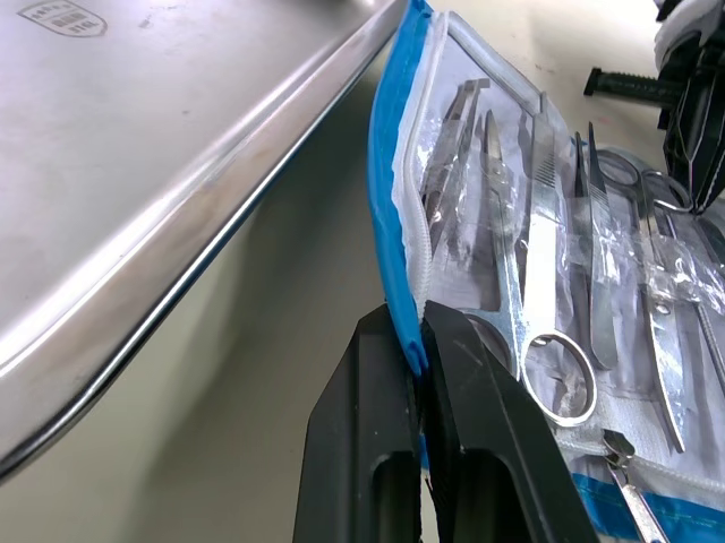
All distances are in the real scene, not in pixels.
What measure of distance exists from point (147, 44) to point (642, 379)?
20.2 centimetres

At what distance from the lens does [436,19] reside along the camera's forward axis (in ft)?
0.51

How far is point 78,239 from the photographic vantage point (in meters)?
0.11

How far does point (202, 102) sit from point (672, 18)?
23.9 cm

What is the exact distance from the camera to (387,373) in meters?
0.07

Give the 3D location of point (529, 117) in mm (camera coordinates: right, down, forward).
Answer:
(66, -61, 178)

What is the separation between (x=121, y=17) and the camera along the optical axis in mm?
175

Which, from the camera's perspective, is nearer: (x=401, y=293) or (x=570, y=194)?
(x=401, y=293)

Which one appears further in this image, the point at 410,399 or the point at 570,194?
the point at 570,194

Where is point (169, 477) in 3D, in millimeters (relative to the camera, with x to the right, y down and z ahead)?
(-38, 40, 85)

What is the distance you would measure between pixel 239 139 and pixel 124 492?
0.10 m

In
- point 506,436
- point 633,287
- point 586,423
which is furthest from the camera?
point 633,287

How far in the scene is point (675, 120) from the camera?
0.689 ft

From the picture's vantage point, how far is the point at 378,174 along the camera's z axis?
9.2cm

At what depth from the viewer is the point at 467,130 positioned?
0.491 feet

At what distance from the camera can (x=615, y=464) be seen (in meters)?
0.10

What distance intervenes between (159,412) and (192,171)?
0.236 feet

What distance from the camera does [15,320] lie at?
0.302 ft

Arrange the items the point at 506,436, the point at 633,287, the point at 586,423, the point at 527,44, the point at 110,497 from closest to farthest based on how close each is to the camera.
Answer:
the point at 506,436
the point at 110,497
the point at 586,423
the point at 633,287
the point at 527,44

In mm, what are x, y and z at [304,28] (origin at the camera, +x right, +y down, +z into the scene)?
(-28, -113, 209)

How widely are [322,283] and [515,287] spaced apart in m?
0.05

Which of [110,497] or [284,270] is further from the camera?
[284,270]

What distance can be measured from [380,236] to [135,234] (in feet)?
0.23
